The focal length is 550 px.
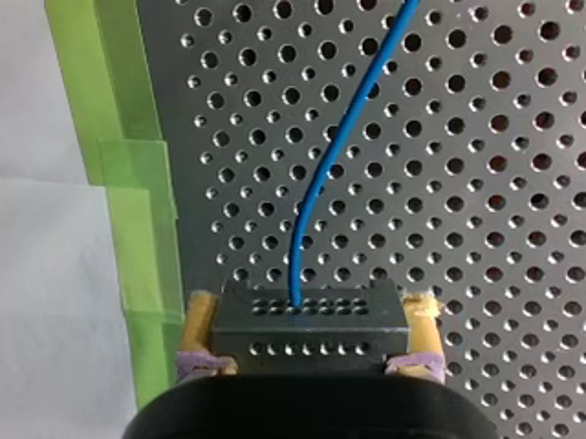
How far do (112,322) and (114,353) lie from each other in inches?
0.91

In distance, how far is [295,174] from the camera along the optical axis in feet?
0.944

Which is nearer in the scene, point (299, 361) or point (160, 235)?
point (299, 361)

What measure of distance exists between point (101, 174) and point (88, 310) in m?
0.092

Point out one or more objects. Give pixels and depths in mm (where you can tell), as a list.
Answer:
- connector [308,331]: 96 mm
- blue cable [326,163]

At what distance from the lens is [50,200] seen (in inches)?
12.71

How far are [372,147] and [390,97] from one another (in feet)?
0.082

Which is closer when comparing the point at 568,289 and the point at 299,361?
the point at 299,361

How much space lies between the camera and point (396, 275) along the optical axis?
0.297 m

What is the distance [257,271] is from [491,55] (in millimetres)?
161

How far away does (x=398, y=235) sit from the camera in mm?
288

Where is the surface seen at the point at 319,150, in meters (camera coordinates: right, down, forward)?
(0.014, -0.035, 0.284)

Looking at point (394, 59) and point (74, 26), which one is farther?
point (74, 26)

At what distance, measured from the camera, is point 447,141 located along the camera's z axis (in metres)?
0.262

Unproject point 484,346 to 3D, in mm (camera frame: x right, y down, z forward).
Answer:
(106, 70, 302)

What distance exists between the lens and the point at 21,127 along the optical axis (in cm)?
31.0

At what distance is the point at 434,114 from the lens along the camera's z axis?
259mm

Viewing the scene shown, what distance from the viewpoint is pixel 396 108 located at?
268 mm
